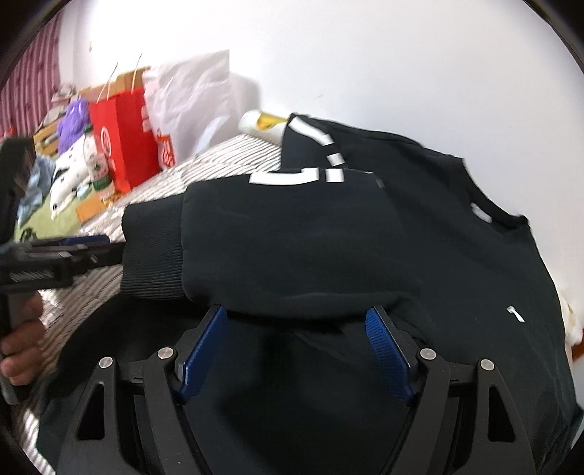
Where along the depth axis is the surface at [270, 391], counting from the camera? Close to 0.116 m.
Where along the depth axis is the surface at [208, 139], counting from the camera? Close to 0.380 m.
Where along the depth axis is the surface at [463, 177], counting from the camera? Close to 0.258 m.
